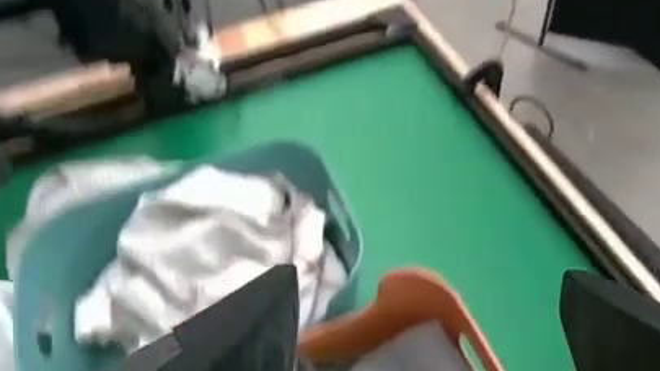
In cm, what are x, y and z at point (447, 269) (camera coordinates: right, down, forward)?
(12.5, 8.9, 54.7)

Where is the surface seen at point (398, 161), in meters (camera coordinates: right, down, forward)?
(0.087, -0.029, 0.656)

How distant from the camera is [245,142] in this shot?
2.342 feet

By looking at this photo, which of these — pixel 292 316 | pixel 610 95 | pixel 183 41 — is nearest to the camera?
pixel 292 316

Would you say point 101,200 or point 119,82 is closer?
point 101,200

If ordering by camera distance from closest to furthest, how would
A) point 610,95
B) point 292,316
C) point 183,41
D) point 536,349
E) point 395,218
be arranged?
1. point 292,316
2. point 536,349
3. point 395,218
4. point 183,41
5. point 610,95

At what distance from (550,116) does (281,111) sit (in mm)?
1480

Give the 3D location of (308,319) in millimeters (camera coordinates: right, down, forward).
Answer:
(-19, 125, 493)

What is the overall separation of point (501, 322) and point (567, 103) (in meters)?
1.69

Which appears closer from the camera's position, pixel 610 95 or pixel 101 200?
pixel 101 200

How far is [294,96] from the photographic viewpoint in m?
0.76

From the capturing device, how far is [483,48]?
7.233 feet

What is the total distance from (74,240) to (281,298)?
50.1 centimetres

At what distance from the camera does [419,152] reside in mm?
662

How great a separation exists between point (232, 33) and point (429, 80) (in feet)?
1.09

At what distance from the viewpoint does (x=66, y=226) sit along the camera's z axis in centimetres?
52.3

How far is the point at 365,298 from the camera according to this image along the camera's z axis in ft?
1.76

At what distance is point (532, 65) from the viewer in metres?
2.12

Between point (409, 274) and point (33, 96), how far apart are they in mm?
666

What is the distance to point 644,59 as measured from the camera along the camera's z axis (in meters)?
2.05

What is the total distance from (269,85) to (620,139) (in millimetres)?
1513

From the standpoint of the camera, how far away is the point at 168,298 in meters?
0.46

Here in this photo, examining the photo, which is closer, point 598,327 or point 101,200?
point 598,327
